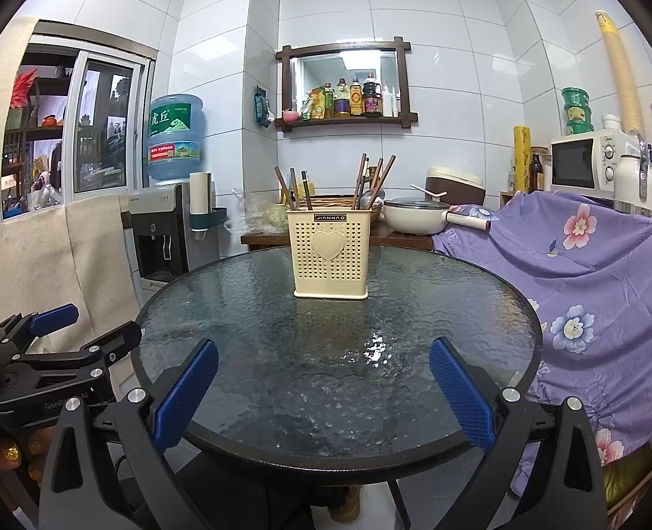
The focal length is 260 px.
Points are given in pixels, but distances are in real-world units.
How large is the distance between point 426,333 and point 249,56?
136.2 cm

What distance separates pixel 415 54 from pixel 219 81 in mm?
1070

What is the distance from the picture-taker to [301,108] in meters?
1.26

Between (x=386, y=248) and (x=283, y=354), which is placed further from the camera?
(x=386, y=248)

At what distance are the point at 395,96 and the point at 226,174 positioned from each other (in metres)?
0.96

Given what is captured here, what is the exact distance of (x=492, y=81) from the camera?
101.8 centimetres

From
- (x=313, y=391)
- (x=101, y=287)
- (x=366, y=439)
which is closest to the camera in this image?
(x=366, y=439)

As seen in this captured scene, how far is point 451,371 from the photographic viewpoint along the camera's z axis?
94 mm

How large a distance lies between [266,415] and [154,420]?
0.18 metres

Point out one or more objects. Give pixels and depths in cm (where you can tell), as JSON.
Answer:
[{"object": "cream perforated utensil holder", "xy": [330, 253], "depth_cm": 44.6}, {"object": "round glass desk", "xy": [323, 372]}]

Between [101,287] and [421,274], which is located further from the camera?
[101,287]

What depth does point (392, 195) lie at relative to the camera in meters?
1.36

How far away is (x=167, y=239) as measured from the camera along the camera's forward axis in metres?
0.96

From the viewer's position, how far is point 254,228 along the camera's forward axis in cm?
112.4

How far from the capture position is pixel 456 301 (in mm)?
437

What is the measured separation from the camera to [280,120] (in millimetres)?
1295

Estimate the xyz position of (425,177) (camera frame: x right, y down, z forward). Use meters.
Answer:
(0.538, -0.472, 1.297)

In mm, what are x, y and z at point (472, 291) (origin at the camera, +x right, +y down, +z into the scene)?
(295, 54, 473)
